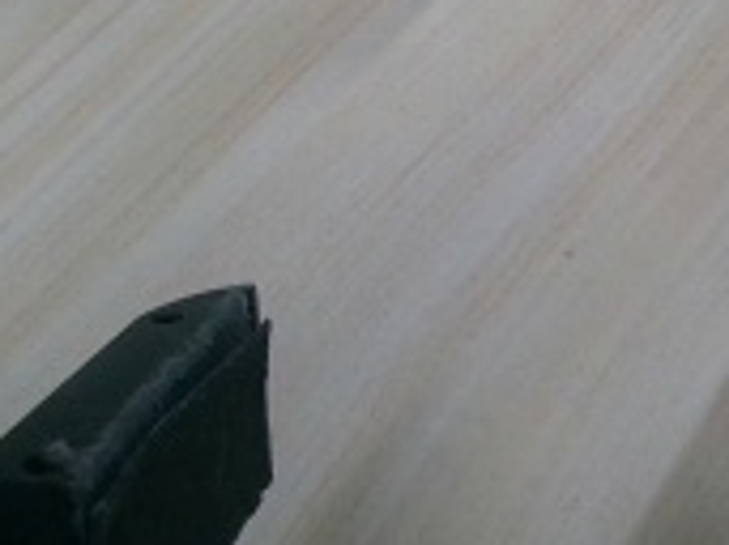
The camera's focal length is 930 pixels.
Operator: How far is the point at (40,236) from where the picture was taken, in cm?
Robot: 14.5
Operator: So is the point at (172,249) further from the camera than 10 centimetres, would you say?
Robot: Yes
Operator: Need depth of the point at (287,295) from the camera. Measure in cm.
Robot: 13.9
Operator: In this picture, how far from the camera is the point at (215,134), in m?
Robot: 0.152
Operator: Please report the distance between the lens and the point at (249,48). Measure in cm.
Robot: 16.0
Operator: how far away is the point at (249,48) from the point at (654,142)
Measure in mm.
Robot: 69
